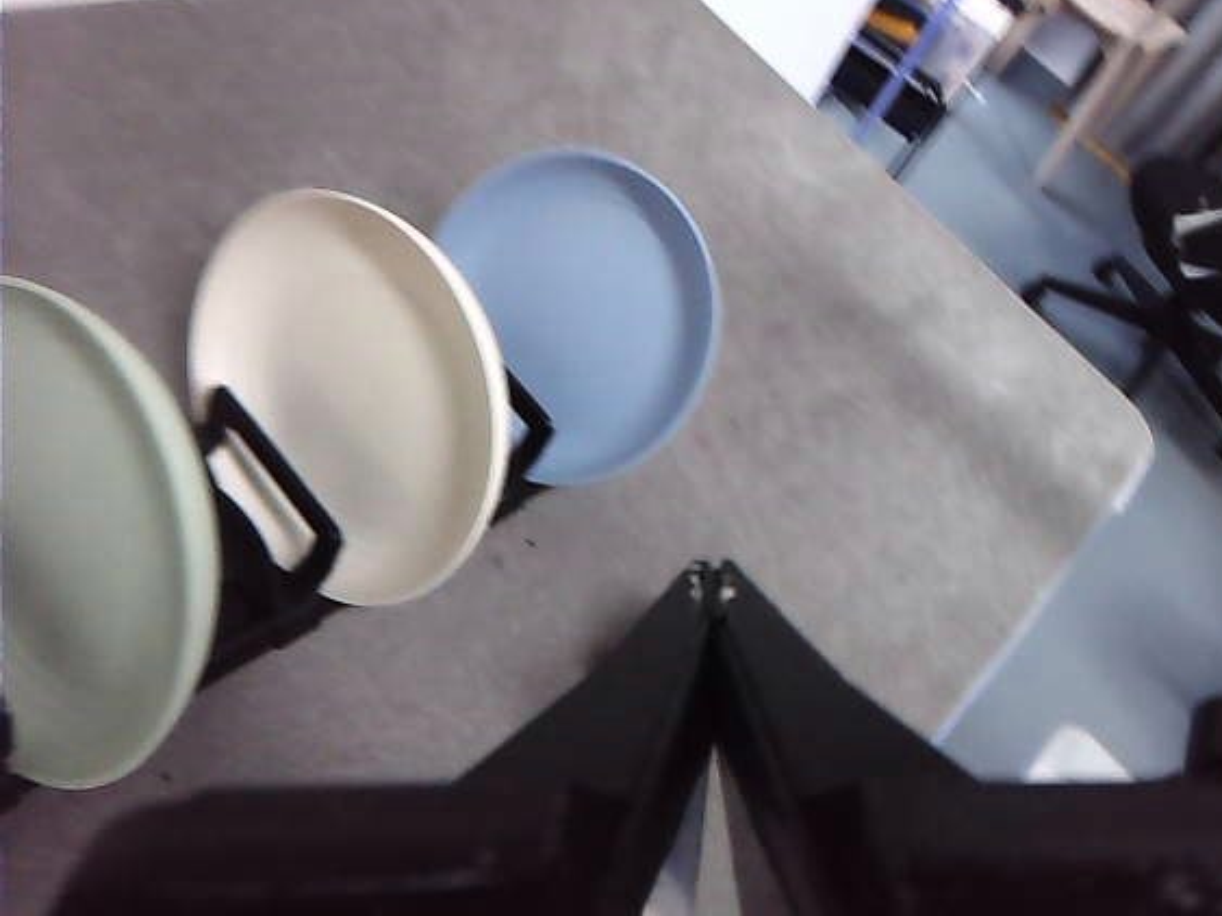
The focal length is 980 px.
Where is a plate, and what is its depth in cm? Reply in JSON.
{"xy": [587, 259], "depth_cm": 59.9}
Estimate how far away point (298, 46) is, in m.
0.793
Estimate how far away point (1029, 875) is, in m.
0.052
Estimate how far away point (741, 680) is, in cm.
9.7
